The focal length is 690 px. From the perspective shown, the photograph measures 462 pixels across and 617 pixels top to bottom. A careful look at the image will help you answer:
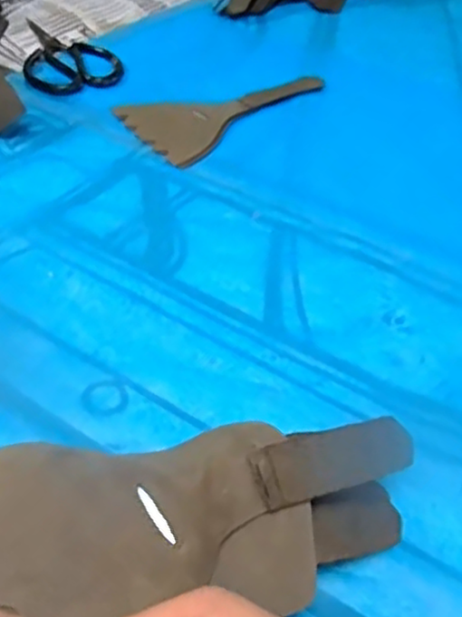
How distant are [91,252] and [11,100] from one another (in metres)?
0.193

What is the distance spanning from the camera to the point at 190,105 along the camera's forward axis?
0.691 meters

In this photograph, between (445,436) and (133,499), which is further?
(445,436)

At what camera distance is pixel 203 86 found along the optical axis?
28.37 inches

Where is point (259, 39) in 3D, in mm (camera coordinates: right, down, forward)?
(32, -298, 829)

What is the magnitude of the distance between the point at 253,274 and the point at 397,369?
12.9cm

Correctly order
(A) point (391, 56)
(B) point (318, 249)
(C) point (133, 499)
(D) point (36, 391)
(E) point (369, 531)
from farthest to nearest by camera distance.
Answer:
(A) point (391, 56) → (B) point (318, 249) → (D) point (36, 391) → (E) point (369, 531) → (C) point (133, 499)

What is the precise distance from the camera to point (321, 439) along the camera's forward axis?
0.953 ft

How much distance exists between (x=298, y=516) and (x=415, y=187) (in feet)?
1.259

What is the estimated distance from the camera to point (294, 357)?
44.5cm

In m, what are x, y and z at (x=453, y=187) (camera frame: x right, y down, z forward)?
(0.184, -0.097, 0.592)

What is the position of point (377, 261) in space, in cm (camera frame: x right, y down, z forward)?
(10.6, -3.2, 51.3)

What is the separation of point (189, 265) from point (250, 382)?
12.0 centimetres

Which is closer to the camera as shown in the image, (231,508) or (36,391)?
(231,508)

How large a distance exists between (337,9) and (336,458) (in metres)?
0.744

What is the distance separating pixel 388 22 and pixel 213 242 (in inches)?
19.15

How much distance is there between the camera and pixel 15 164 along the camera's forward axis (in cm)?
61.0

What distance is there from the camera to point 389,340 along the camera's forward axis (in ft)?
1.485

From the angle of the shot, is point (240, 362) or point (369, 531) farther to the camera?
point (240, 362)

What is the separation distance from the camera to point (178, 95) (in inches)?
27.80

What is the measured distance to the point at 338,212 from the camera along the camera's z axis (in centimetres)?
56.6

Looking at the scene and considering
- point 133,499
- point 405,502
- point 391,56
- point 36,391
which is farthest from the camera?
point 391,56

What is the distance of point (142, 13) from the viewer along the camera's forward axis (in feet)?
2.905
